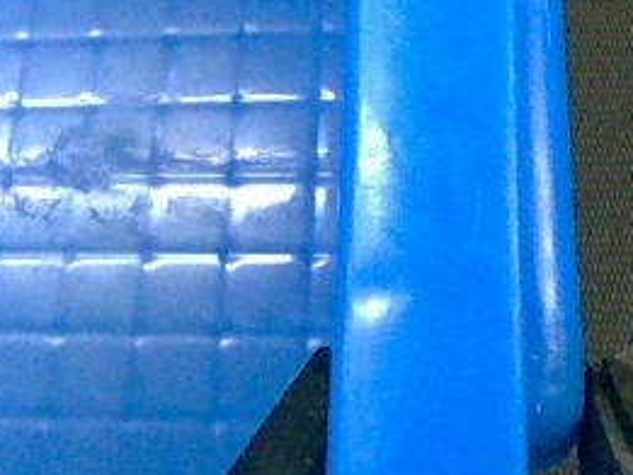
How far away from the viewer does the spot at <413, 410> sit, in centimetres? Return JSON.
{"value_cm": 7.2}
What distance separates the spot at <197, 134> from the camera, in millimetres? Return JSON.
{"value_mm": 263}
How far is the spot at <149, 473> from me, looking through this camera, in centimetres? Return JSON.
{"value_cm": 23.7}
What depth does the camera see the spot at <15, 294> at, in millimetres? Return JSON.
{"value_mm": 256}
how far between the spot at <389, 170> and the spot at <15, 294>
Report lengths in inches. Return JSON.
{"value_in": 7.8}
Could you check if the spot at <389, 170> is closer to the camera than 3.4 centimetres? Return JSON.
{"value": false}
